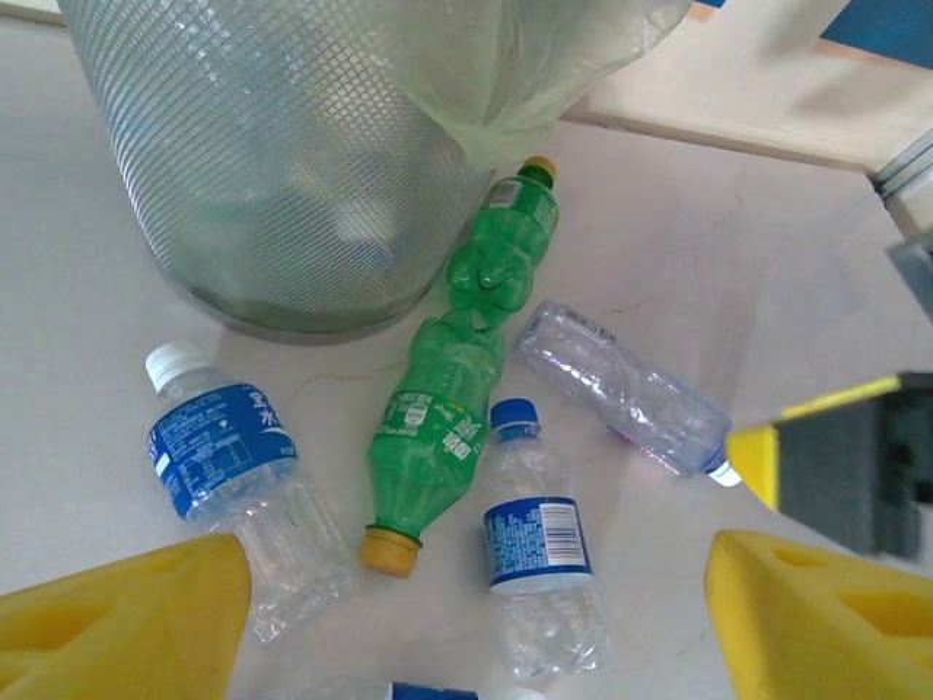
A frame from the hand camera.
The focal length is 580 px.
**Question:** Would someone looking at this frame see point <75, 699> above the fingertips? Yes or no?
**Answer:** No.

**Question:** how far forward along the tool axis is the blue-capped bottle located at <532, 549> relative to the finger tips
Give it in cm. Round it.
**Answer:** About 16 cm.

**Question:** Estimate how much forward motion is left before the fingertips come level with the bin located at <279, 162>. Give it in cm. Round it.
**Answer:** About 17 cm.

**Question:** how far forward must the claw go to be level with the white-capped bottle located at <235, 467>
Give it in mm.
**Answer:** About 149 mm.

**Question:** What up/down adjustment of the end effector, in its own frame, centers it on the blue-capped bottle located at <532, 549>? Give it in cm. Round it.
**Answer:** 15 cm down.

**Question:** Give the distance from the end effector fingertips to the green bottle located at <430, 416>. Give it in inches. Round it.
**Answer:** About 9 in.

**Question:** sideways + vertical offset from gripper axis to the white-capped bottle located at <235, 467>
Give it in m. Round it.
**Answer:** 0.11 m left; 0.10 m down.

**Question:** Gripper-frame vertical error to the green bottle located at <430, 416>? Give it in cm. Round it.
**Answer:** 10 cm down.

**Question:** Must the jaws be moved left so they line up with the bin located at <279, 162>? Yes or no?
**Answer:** Yes.

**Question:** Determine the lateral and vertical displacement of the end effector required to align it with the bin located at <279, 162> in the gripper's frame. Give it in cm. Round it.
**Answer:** 8 cm left; 4 cm up.

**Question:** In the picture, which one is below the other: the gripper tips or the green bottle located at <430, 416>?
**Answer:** The gripper tips.

